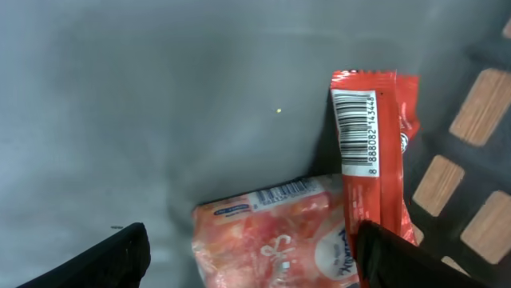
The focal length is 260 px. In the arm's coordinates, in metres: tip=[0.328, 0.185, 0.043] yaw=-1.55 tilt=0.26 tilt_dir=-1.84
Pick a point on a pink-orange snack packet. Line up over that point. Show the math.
Pink-orange snack packet: pixel (271, 233)
Going straight down, the gripper lands at: (247, 215)
Gap right in the picture ≈ 0.009 m
Gap up in the picture ≈ -0.007 m
Picture right, in the arm's axes = (cos(yaw), sin(yaw)) = (cos(-1.55), sin(-1.55)) = (0.021, -1.000)
Picture up, in the arm's axes = (-sin(yaw), cos(yaw)) = (1.000, 0.021)
Move = gap right · picture right + gap up · picture up = 0.009 · (0.021, -1.000) + (-0.007) · (1.000, 0.021) = (-0.007, -0.009) m
Goal = tip + move = (0.328, 0.185) + (-0.007, -0.009) = (0.321, 0.176) m
Distance to move = √((-0.007)² + (-0.009)²) = 0.011 m
Lined up before the move (within 0.02 m)? 0.011 < 0.02, so yes
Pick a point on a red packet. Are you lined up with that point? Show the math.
Red packet: pixel (375, 171)
Going straight down, the gripper lands at: (247, 215)
Gap right in the picture ≈ 0.045 m
Gap up in the picture ≈ 0.022 m
Picture right, in the arm's axes = (cos(yaw), sin(yaw)) = (cos(-1.55), sin(-1.55)) = (0.021, -1.000)
Picture up, in the arm's axes = (-sin(yaw), cos(yaw)) = (1.000, 0.021)
Move = gap right · picture right + gap up · picture up = 0.045 · (0.021, -1.000) + 0.022 · (1.000, 0.021) = (0.023, -0.045) m
Goal = tip + move = (0.328, 0.185) + (0.023, -0.045) = (0.351, 0.140) m
Distance to move = √(0.023² + (-0.045)²) = 0.051 m
Lined up (within 0.02 m)? 0.051 ≥ 0.02, so no
